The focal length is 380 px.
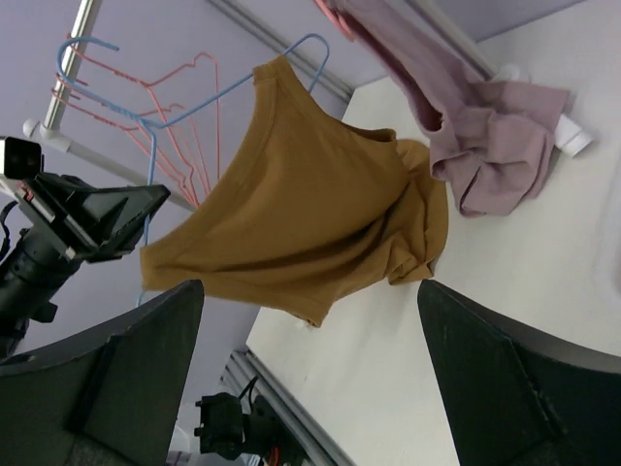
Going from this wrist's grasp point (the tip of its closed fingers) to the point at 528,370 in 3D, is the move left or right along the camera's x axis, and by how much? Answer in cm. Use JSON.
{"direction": "right", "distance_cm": 4.4}

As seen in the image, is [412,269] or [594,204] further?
[412,269]

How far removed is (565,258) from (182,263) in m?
0.404

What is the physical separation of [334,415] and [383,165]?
0.388 m

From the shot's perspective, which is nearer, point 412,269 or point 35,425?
point 35,425

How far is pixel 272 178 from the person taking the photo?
1.407ft

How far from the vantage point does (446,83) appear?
43.7 cm

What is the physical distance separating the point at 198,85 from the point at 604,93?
74.3 cm

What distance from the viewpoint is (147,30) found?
77.2 centimetres

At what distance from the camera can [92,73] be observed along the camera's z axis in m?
0.735

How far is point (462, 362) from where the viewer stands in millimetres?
106

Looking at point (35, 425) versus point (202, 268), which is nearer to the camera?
point (35, 425)

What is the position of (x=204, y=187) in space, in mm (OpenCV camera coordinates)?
(-253, -114, 872)

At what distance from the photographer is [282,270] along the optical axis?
455 mm

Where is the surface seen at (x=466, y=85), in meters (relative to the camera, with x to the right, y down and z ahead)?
(0.215, -0.215, 0.534)

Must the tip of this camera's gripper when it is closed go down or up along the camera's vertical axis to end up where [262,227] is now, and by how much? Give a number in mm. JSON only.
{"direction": "up", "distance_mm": 30}

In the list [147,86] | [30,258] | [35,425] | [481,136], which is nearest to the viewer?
[35,425]

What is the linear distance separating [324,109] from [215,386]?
2.538ft

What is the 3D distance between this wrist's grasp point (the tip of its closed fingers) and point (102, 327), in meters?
0.075

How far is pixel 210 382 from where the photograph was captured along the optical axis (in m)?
0.954

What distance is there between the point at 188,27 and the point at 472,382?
36.25 inches

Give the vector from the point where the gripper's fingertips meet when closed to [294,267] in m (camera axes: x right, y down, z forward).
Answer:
(-0.022, 0.017, 0.316)

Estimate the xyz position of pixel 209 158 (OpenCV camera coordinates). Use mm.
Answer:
(-243, -181, 875)

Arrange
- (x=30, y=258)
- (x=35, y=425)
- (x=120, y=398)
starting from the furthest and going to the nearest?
(x=30, y=258)
(x=120, y=398)
(x=35, y=425)

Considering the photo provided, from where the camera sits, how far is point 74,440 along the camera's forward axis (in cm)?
7.0

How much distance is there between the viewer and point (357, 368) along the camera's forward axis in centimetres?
58.9

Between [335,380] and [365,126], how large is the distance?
56.0 centimetres
